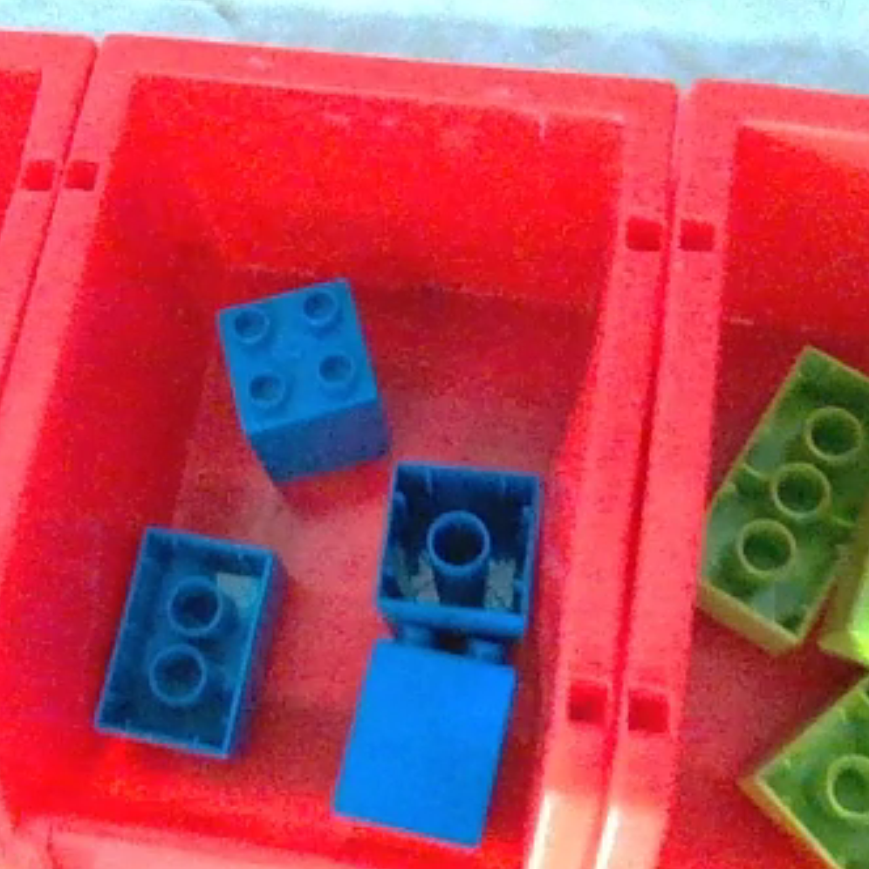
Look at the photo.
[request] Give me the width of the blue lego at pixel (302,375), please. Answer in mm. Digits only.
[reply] 30
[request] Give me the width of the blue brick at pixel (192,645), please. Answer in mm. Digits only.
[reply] 33
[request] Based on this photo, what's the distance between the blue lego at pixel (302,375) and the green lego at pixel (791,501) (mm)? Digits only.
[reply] 116
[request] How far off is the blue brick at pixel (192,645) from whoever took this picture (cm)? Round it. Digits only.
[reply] 24
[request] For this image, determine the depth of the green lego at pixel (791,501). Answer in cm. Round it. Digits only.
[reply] 24
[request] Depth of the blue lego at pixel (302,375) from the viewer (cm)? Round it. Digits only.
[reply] 23
